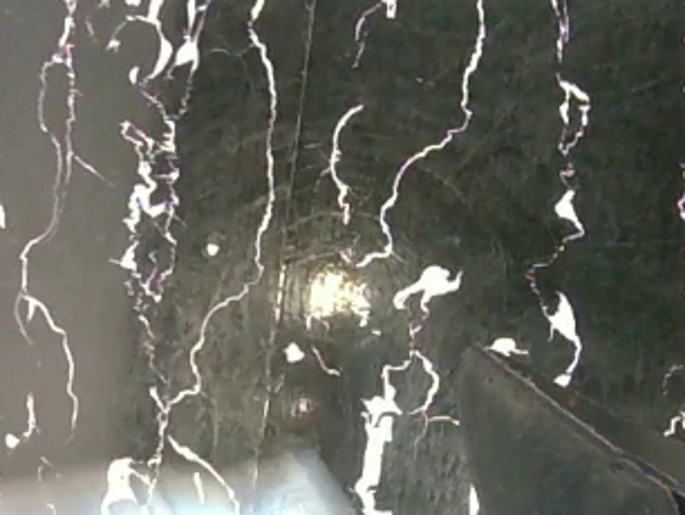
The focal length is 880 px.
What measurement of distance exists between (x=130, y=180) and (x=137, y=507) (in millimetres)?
127

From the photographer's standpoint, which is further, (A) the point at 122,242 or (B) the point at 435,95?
(A) the point at 122,242

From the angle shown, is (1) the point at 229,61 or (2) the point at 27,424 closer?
(1) the point at 229,61

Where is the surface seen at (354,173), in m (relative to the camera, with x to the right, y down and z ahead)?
(0.003, -0.028, 0.302)

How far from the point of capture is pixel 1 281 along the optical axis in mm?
355

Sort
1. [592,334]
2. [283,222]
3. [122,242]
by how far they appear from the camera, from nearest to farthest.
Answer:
[592,334], [283,222], [122,242]

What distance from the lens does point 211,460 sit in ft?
1.06

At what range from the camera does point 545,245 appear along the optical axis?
11.09 inches

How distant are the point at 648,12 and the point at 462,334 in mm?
111

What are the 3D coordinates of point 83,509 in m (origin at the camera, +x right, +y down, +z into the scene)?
(-0.104, 0.102, 0.342)

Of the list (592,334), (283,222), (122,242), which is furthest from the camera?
(122,242)

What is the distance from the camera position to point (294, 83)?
1.014ft

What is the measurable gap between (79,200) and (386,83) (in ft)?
0.43

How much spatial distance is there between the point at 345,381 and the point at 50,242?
5.35 inches

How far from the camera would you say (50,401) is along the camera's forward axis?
34.7 centimetres

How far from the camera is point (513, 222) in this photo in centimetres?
28.5

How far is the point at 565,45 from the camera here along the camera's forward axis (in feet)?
0.92

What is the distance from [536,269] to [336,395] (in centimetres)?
7.9

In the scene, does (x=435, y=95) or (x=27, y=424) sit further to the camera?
(x=27, y=424)

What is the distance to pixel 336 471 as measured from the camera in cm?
30.6

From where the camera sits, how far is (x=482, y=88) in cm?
28.8

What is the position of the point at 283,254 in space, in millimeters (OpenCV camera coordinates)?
(-22, -1, 311)
